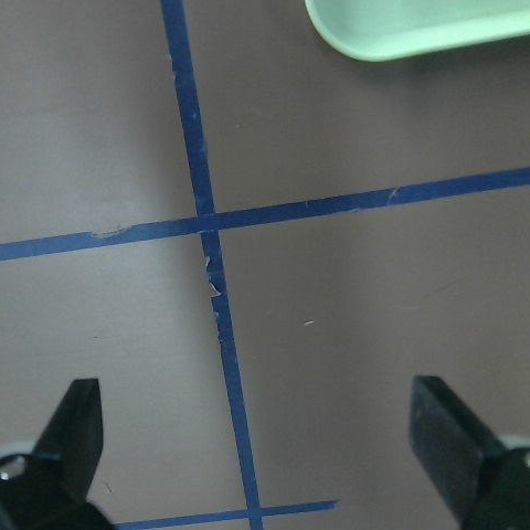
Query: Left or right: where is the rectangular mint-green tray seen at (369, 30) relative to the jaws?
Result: Right.
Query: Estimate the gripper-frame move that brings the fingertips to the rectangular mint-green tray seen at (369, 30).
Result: 56 mm to the right, then 127 mm up, then 107 mm forward.
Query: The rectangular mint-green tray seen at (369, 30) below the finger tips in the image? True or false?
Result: False.
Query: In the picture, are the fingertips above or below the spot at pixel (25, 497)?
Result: Above.
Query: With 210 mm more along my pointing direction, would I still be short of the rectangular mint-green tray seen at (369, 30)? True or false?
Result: False.
